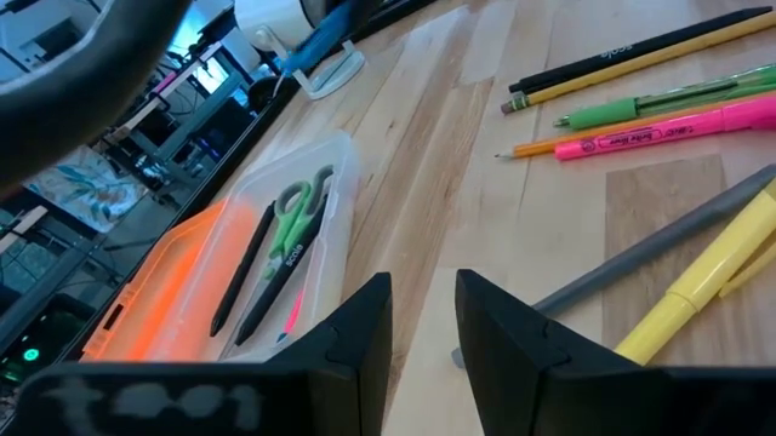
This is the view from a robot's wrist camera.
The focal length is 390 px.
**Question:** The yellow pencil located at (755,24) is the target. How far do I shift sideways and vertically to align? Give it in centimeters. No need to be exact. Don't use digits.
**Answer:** Right by nineteen centimetres; up by eight centimetres

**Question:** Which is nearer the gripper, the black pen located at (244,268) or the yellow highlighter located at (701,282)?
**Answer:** The yellow highlighter

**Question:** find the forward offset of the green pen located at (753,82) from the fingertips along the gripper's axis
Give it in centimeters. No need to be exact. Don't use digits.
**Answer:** Ten centimetres

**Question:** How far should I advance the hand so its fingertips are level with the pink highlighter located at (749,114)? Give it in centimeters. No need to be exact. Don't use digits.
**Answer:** Eight centimetres

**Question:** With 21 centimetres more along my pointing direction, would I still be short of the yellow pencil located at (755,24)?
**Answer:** No

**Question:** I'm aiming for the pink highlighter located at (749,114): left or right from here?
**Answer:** Right

